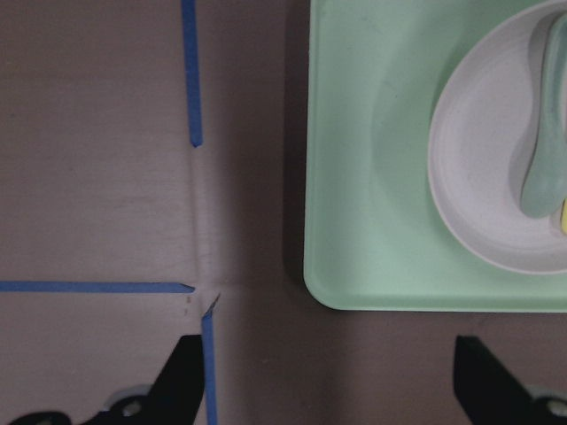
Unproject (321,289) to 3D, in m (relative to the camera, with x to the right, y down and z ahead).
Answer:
(0.026, 0.067, 0.363)

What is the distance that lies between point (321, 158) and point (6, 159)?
0.250 m

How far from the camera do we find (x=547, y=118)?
0.322 m

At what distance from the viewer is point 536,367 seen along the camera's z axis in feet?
1.292

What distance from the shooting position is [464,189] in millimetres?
342

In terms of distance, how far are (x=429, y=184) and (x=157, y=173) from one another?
222mm

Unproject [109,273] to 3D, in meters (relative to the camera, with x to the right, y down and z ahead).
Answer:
(-0.157, 0.052, 0.358)

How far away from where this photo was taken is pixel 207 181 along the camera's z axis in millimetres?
337

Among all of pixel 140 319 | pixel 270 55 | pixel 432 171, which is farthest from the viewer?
pixel 140 319

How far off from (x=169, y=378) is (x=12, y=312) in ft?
1.104

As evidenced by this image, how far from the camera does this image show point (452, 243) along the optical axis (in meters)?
0.355

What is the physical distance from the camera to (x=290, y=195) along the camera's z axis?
0.343 m

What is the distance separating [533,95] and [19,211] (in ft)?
1.383

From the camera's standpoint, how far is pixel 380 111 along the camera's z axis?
0.324 m

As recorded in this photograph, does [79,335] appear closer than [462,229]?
No

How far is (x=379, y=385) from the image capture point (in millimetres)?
396

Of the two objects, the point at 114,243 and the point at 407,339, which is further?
the point at 407,339

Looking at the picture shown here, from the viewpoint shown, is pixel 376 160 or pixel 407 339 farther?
pixel 407 339

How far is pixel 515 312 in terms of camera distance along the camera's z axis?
37.7 centimetres

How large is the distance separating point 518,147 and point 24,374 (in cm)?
48.0

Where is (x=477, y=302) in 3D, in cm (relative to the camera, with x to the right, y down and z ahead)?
(16.8, 8.1, 37.1)

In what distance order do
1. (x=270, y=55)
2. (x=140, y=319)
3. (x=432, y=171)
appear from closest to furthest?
(x=270, y=55) → (x=432, y=171) → (x=140, y=319)

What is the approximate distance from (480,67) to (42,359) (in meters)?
0.450
